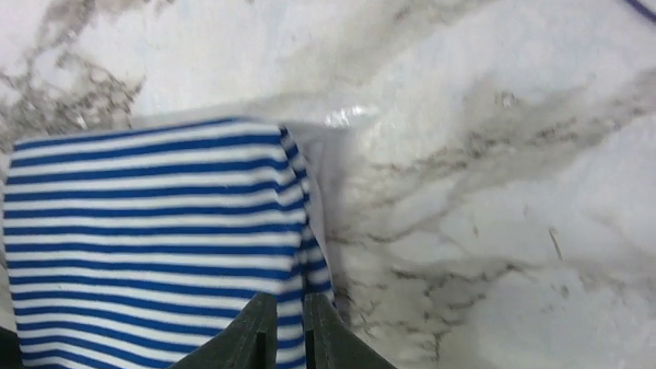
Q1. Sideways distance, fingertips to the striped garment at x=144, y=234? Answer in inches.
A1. left: 2.9

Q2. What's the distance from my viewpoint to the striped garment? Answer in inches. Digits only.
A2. 8.3

